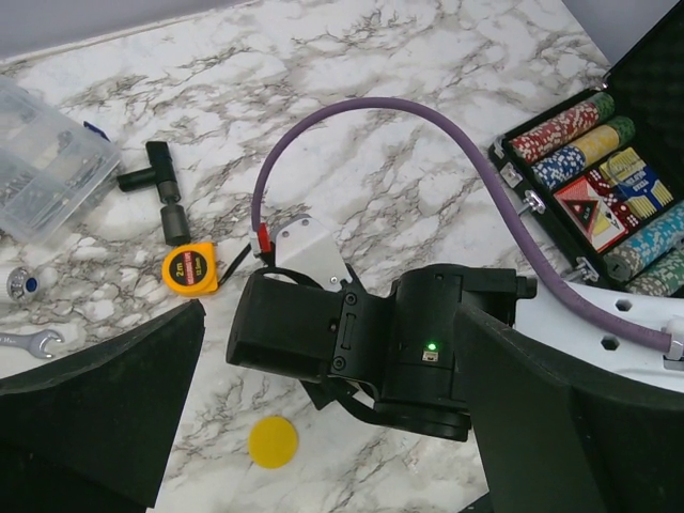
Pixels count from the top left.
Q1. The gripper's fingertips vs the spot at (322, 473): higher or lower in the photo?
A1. In the photo, the gripper's fingertips appear higher than the spot at (322, 473).

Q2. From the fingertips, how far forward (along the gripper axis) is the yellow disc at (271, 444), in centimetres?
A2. 4.9 cm from the fingertips.

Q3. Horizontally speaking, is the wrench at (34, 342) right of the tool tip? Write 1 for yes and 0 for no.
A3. 0

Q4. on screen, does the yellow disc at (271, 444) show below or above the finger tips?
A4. The yellow disc at (271, 444) appears below the finger tips in the image.

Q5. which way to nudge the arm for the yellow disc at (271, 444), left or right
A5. For the yellow disc at (271, 444), it's left.

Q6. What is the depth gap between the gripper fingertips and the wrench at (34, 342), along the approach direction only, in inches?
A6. 5.0 in forward.

